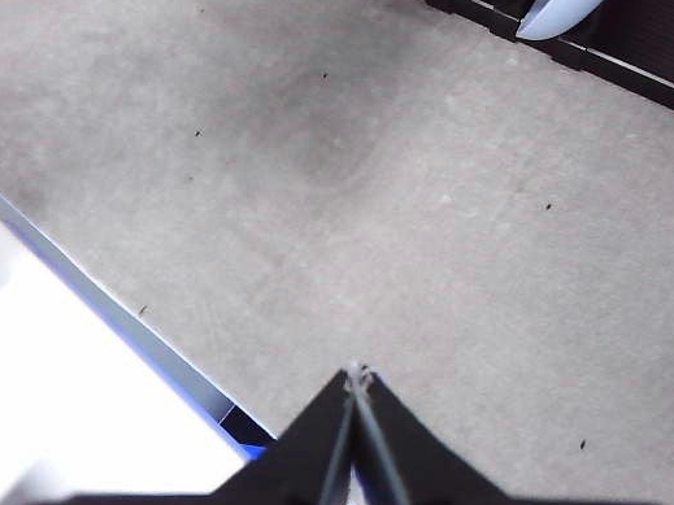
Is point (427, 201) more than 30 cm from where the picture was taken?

Yes.

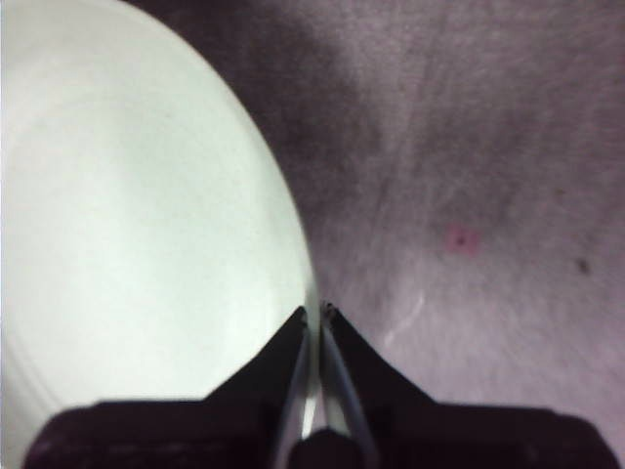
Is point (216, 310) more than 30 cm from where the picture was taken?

No.

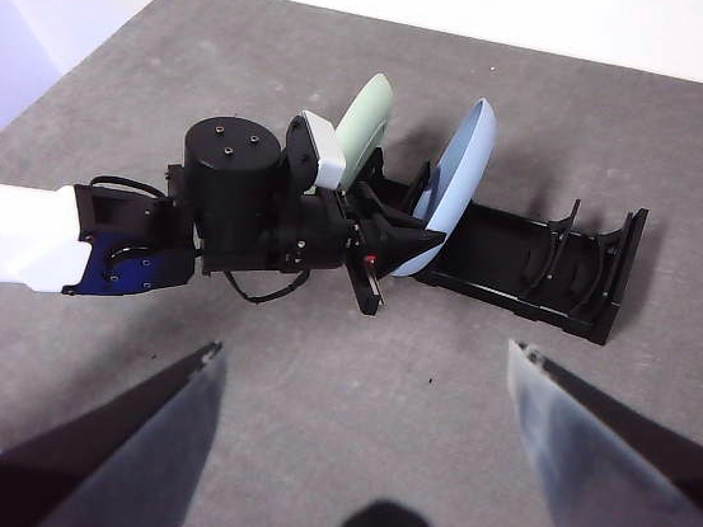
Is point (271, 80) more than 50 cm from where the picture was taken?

Yes.

